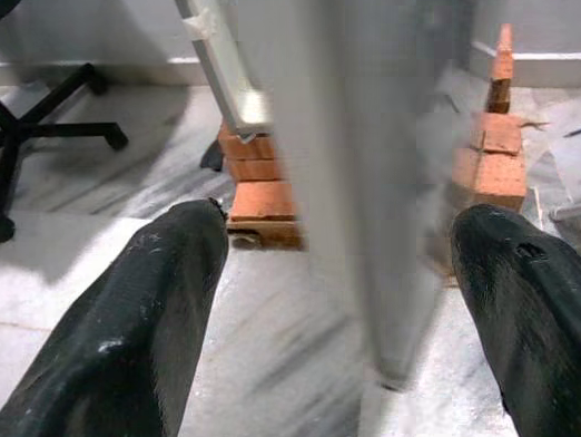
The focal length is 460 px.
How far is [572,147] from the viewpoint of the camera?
0.94 m

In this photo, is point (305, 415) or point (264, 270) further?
point (264, 270)

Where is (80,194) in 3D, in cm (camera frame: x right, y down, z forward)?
(-53.6, -6.1, 118.5)

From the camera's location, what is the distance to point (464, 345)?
77.2cm

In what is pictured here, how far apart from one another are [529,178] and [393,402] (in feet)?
1.73

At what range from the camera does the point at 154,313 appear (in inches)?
2.49

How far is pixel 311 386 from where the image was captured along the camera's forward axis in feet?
2.60

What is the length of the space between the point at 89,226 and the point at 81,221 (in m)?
0.03

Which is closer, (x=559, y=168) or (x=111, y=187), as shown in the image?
(x=559, y=168)

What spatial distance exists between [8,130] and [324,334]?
1.01 metres

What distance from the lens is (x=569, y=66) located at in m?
0.97

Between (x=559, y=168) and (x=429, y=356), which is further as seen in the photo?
(x=559, y=168)

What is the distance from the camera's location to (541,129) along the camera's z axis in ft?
3.19

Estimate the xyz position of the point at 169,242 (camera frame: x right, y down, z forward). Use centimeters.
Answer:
(-2.0, 0.4, 7.6)

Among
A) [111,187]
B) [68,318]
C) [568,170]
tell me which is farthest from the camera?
[111,187]

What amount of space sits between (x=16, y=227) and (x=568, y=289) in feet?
4.31

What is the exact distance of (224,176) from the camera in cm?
111.5

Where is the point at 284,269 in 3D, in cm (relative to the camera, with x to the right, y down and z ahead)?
(-1.3, 10.3, 93.0)

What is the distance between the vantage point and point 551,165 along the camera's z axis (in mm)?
918

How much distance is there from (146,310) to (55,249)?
1.16 metres

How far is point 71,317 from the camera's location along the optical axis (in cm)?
6.3

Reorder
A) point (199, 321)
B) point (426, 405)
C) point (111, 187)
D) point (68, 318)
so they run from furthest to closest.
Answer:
point (111, 187)
point (426, 405)
point (199, 321)
point (68, 318)

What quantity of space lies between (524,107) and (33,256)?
1.19 metres
